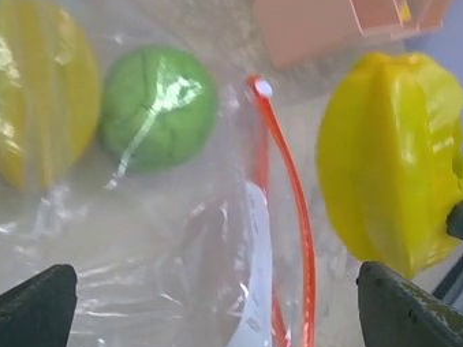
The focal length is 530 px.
lens-to-green round plastic fruit at (160, 101) distance: 28cm.
the green round plastic fruit at (160, 101) horizontal side vs hand: Left.
